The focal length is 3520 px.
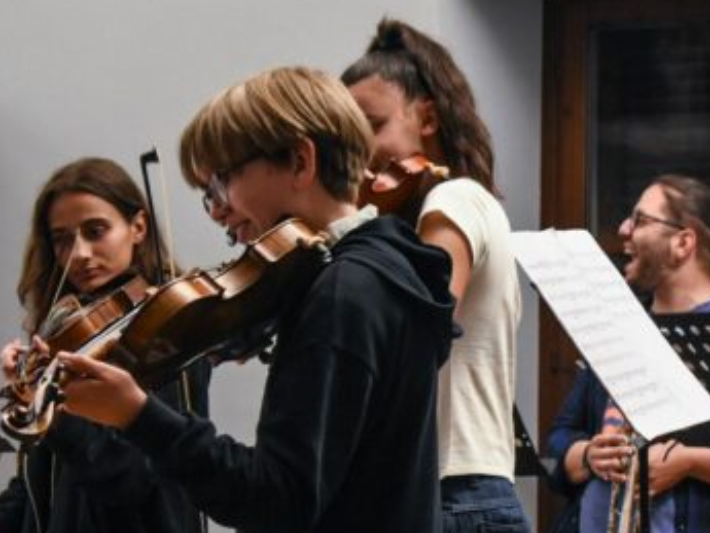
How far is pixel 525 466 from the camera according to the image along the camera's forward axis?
22.2 ft

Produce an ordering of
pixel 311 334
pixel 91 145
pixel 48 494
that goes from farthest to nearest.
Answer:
1. pixel 91 145
2. pixel 48 494
3. pixel 311 334

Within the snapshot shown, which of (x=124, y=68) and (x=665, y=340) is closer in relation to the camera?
(x=665, y=340)

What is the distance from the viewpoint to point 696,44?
9183mm

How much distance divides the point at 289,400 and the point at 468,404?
4.57 feet

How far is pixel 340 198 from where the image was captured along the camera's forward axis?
4.40m

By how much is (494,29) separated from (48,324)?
11.7ft

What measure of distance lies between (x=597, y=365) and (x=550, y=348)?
3.58 m

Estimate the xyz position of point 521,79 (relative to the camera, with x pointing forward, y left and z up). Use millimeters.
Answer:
(9304, -441, 496)

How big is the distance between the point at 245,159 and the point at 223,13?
5040 mm

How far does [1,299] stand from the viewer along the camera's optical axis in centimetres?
971

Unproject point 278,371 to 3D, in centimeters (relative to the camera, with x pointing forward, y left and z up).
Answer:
(402, 9, -12)

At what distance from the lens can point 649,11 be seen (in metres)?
9.26

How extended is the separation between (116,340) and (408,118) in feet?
6.03

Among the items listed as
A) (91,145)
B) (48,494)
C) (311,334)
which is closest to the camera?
(311,334)

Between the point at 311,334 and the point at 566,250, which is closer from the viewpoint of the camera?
the point at 311,334

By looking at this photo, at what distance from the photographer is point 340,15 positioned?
29.9 feet

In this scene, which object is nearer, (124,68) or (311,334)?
(311,334)

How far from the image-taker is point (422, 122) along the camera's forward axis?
599 centimetres

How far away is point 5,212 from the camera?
974cm

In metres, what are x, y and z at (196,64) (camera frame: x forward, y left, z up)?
(9.36, 0.42, 0.54)

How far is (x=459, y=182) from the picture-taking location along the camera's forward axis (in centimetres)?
555

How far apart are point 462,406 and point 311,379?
1387 mm
